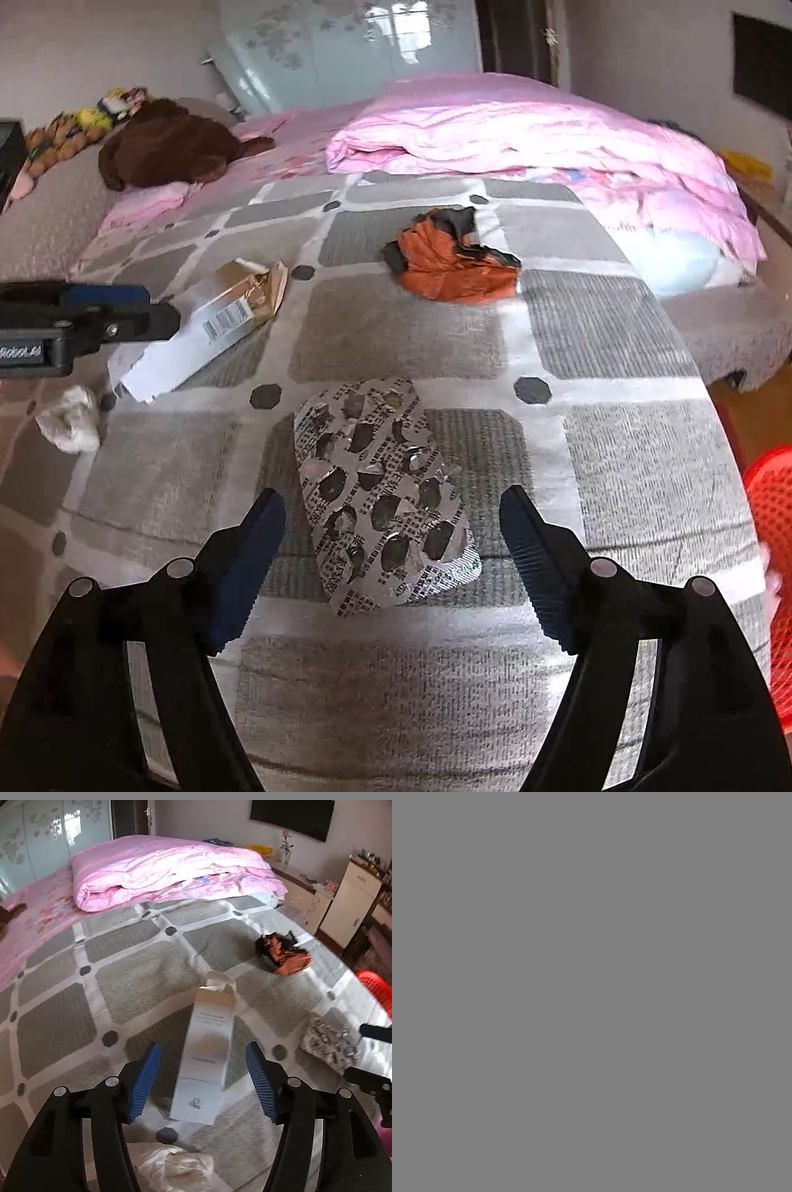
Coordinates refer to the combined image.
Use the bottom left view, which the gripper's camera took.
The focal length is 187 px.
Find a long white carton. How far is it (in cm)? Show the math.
Pixel: (206, 1056)
Endpoints: (182, 1050), (229, 1060)
Apparent span = √((229 − 182)² + (1060 − 1050)²) = 48 px
Physical span ≈ 3.3 cm
Depth = focal length × physical span / apparent span = 187 × 3.3 / 48 = 12.9 cm
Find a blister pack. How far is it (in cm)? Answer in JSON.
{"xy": [330, 1043], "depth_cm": 17.2}
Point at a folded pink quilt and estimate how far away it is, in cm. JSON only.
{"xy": [166, 869], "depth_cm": 58.2}
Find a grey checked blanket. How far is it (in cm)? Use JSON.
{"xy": [57, 1041], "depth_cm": 14.5}
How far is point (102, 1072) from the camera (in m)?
0.138
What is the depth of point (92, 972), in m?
0.197
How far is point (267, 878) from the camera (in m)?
0.825
